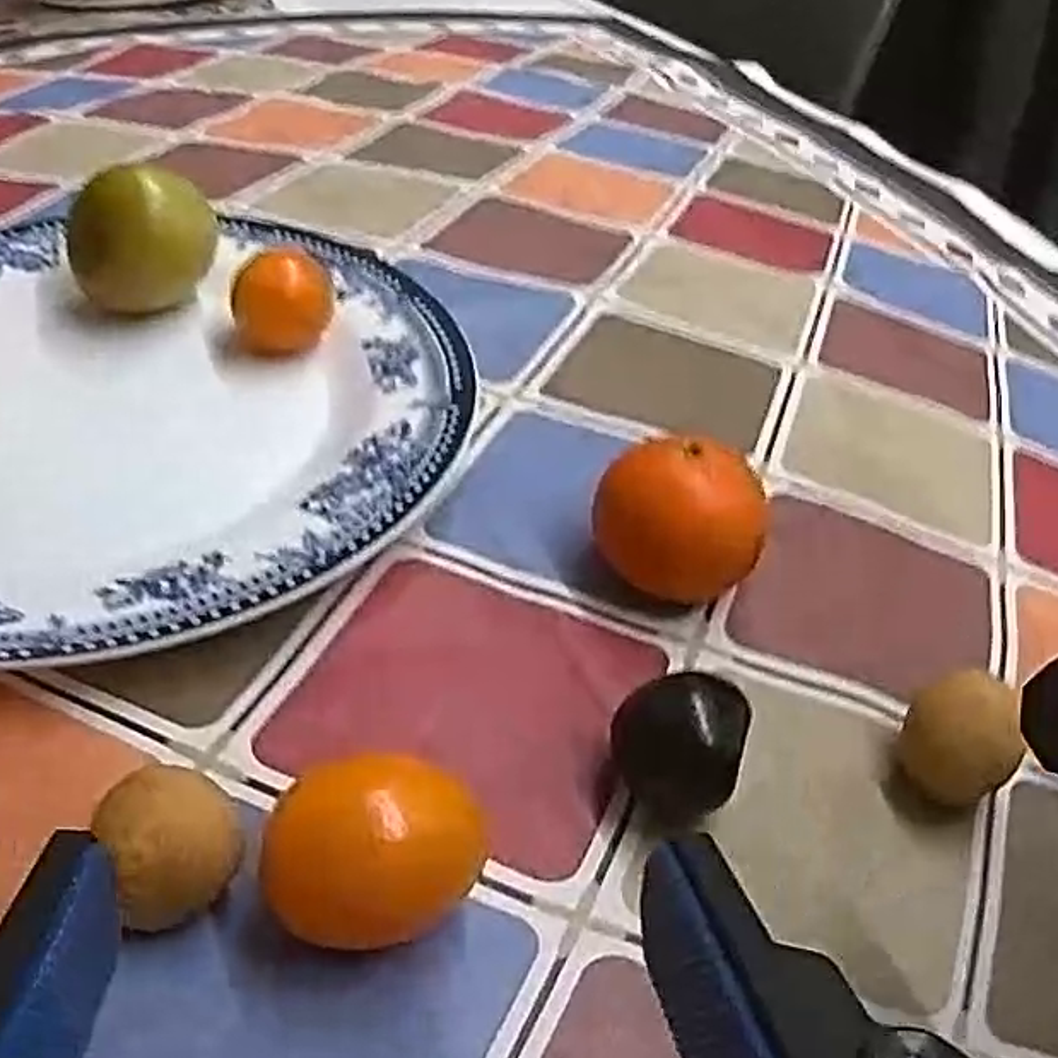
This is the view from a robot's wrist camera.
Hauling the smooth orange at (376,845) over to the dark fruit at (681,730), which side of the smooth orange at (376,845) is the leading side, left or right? right
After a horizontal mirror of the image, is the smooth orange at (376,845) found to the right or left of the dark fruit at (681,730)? right
